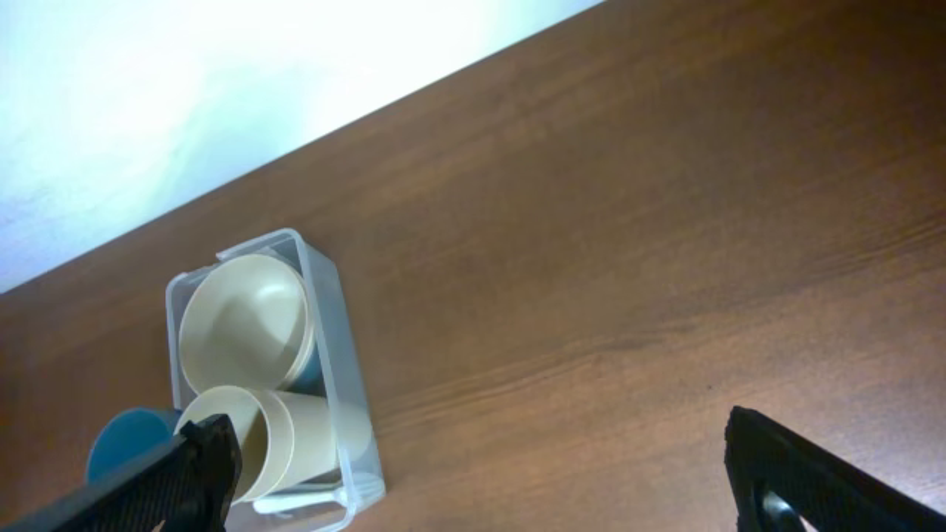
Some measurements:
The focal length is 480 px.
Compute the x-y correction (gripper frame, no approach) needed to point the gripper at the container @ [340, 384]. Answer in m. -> left 0.136 m; down 0.250 m
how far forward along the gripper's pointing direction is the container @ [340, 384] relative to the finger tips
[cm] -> 32.8 cm
